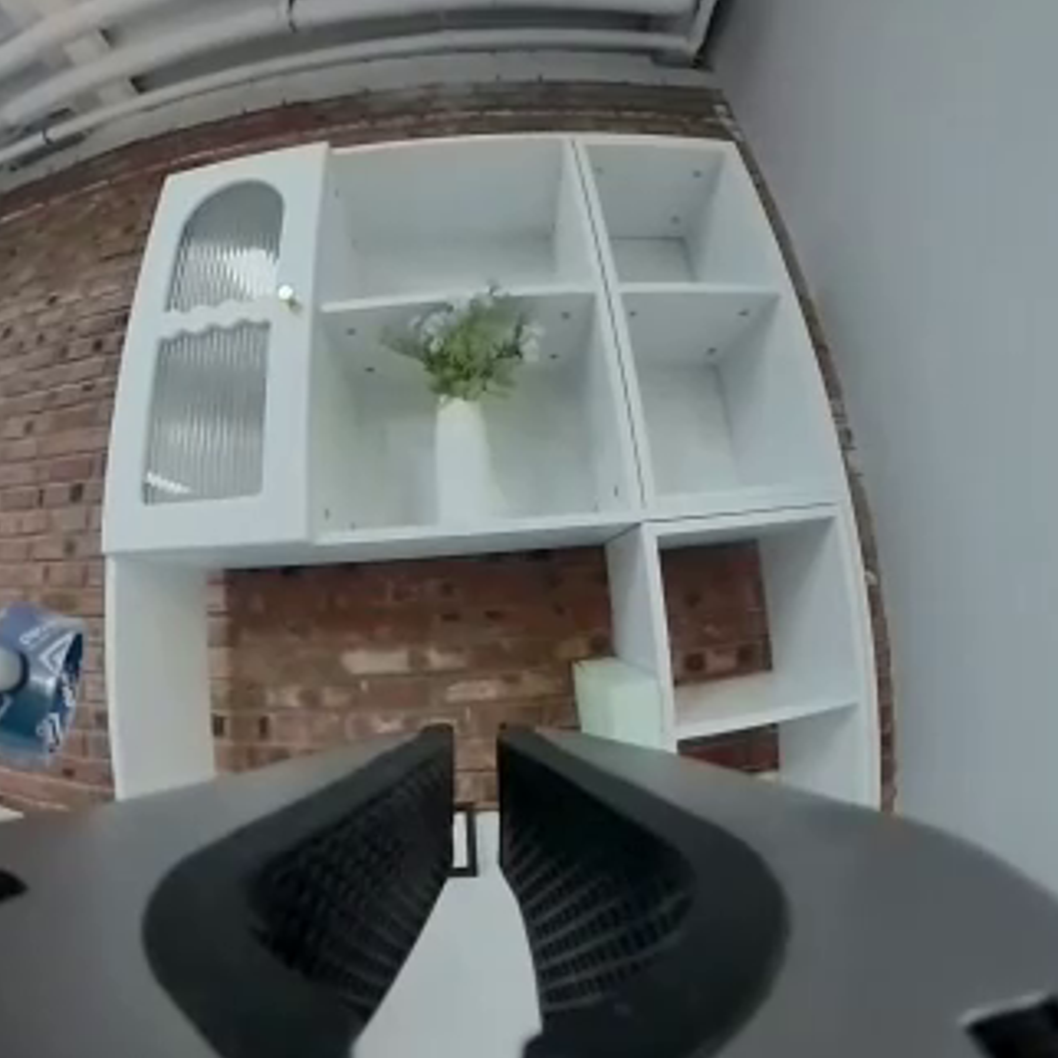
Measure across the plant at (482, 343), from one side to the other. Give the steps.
Real span ≈ 15.6 cm
Opposite edges: (424, 372), (527, 321)
Span in pixels = √((527 − 424)² + (372 − 321)²) = 115 px
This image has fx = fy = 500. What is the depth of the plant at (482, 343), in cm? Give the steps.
Depth = focal length × real span ÷ span in pixels = 500 × 15.6 ÷ 115 = 67.8 cm
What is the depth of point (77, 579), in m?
0.917
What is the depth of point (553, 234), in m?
0.931
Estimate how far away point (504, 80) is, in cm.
121.3
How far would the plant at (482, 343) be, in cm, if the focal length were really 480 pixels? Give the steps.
Depth = focal length × real span ÷ span in pixels = 480 × 15.6 ÷ 115 = 65.1 cm
